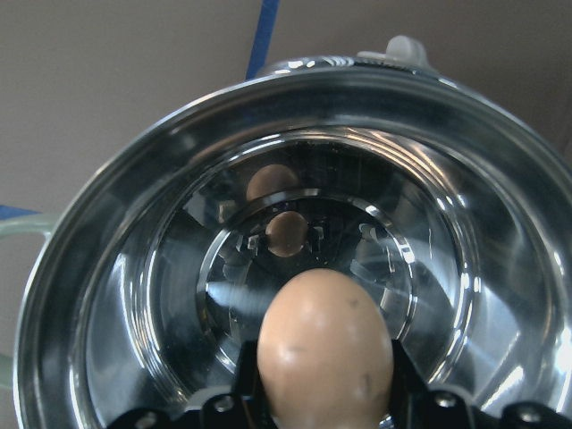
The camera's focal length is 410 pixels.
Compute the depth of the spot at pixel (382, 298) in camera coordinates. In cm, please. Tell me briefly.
Looking through the camera, the spot at pixel (382, 298) is about 24.8 cm away.
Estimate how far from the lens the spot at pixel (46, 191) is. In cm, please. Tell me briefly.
Along the camera's viewing axis, the spot at pixel (46, 191) is 27.1 cm out.
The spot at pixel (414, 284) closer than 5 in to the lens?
no
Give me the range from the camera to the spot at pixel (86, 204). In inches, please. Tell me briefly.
In camera coordinates, the spot at pixel (86, 204) has a depth of 5.7 in.
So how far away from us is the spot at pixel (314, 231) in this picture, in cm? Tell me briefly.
Relative to the camera, the spot at pixel (314, 231) sits at a depth of 24.5 cm.
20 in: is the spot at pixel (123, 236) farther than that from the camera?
no
